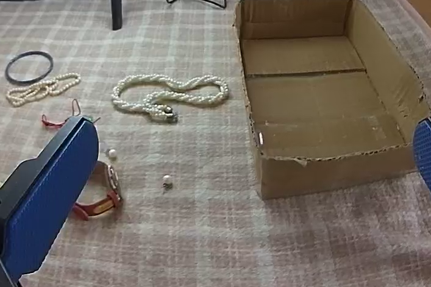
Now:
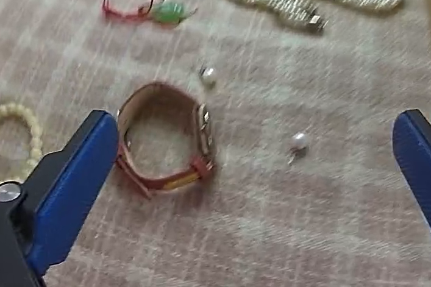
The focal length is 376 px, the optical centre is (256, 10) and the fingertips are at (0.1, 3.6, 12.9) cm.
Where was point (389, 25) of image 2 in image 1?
[218, 111]
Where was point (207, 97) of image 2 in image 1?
[112, 164]
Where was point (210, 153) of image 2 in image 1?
[117, 191]
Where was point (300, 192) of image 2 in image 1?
[171, 207]
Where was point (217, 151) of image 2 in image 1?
[121, 192]
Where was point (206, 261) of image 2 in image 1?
[124, 250]
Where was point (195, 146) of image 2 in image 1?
[108, 188]
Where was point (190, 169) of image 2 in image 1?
[108, 198]
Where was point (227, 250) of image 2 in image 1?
[135, 242]
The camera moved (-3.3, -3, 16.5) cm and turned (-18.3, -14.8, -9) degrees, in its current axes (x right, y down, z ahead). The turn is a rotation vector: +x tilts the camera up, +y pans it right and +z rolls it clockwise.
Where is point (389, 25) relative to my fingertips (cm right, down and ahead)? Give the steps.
In image 1: (218, 111)
Lens distortion: too large to triangulate
Estimated depth ≈ 24.4 cm
Right of the camera ≈ 9.0 cm
Down from the camera ≈ 1.1 cm
Offset = (right, down, depth) − fingertips = (9.0, 1.1, 24.4) − (0.1, 3.6, 12.9) = (8.9, -2.5, 11.5) cm
Between the fingers? no
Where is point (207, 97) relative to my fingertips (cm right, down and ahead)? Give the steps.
In image 1: (112, 164)
Lens distortion: too large to triangulate
Estimated depth ≈ 21.1 cm
Right of the camera ≈ -2.8 cm
Down from the camera ≈ 5.1 cm
Offset = (right, down, depth) − fingertips = (-2.8, 5.1, 21.1) − (0.1, 3.6, 12.9) = (-2.9, 1.5, 8.2) cm
Between the fingers? no
